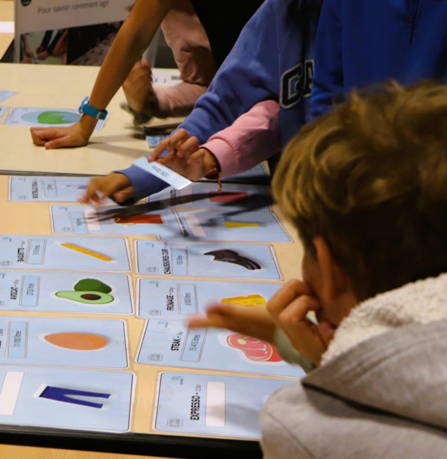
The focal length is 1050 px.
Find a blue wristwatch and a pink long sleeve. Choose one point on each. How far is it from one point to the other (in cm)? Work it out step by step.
Blue wristwatch: pixel (91, 110), depth ≈ 195.3 cm
Pink long sleeve: pixel (248, 139), depth ≈ 172.4 cm
Offset in the image plane ≈ 29.6 cm
Depth offset = 195.3 - 172.4 = 22.9 cm
Straight-line distance = √(offset in the image plane² + depth offset²) = √(29.6² + 22.9²) = 37.4 cm
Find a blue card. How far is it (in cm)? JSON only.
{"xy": [210, 350], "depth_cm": 127.2}
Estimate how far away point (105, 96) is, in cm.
195.6
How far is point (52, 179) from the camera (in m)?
1.741
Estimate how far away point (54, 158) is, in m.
1.844
